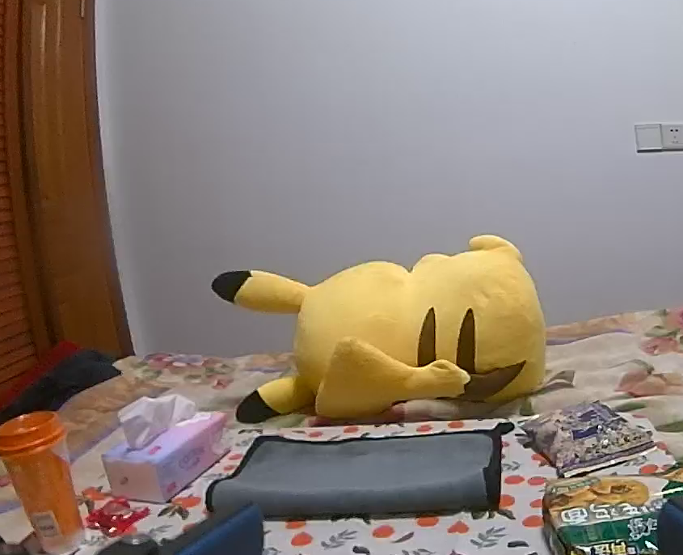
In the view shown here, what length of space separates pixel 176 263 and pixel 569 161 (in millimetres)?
1443

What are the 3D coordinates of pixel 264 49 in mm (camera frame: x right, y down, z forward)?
(-298, -810, 2025)

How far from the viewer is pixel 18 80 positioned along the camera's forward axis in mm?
1140

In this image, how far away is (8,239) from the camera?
112.2 cm

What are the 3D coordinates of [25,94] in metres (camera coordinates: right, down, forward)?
(-0.715, -0.421, 1.157)

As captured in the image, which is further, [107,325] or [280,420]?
[107,325]

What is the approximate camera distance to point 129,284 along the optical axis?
2306 mm

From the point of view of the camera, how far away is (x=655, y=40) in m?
1.642

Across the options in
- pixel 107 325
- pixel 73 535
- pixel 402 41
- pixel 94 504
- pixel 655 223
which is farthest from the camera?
pixel 107 325

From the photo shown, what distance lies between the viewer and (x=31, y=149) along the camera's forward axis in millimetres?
1174

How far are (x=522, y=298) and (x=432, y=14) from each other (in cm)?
136.7

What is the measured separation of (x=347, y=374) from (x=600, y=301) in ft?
4.245

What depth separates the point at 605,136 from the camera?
1736 millimetres

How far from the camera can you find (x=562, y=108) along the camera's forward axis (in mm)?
1763

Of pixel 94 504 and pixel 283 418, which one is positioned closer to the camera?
pixel 94 504

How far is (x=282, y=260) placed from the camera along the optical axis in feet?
6.898

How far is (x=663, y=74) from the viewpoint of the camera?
1.649 m

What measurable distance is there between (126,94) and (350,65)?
0.920m

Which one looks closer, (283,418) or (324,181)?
(283,418)

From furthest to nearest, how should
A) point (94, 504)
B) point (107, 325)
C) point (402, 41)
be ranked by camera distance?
1. point (107, 325)
2. point (402, 41)
3. point (94, 504)

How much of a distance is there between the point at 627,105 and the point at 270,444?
1.577m

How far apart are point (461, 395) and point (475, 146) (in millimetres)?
1222

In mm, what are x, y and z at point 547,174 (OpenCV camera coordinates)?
(639, -340, 1805)
